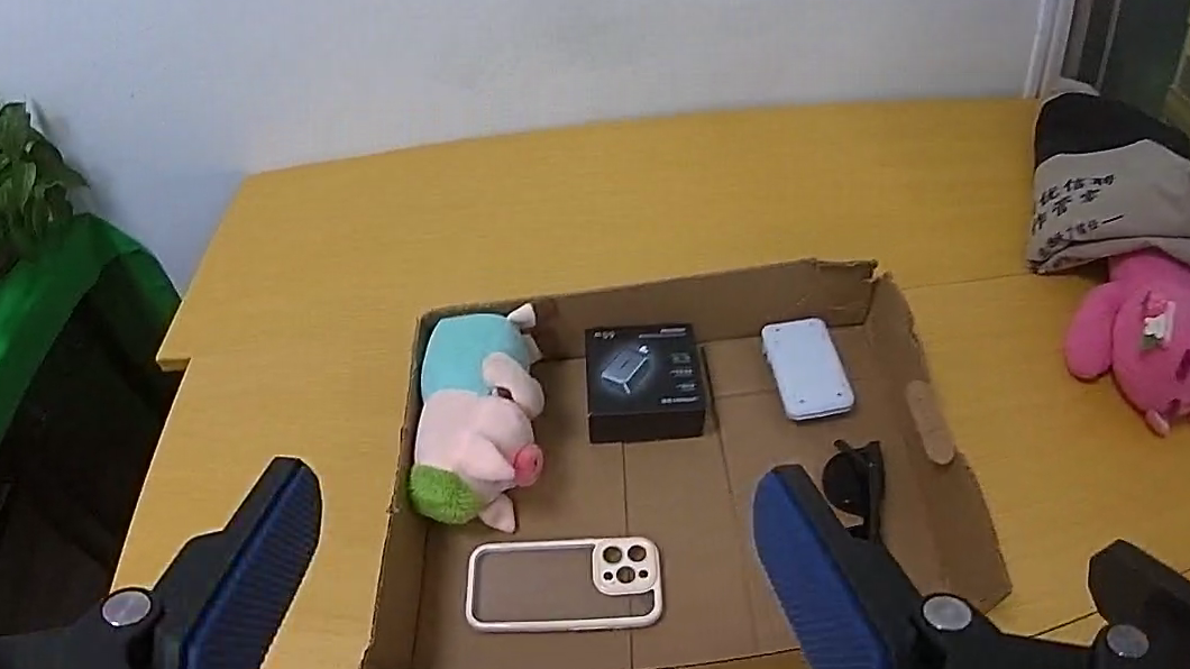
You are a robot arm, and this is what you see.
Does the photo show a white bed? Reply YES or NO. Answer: NO
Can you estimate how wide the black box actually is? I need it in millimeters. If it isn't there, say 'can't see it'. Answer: 104
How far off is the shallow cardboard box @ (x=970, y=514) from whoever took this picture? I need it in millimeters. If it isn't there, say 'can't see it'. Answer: 430
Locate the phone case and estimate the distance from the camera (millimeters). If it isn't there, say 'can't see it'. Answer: (x=566, y=584), 512 millimetres
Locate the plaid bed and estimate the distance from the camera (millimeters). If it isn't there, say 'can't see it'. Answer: can't see it
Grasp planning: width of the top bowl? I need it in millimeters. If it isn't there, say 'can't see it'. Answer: can't see it
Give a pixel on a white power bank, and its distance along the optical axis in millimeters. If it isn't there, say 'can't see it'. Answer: (x=807, y=385), 586 millimetres
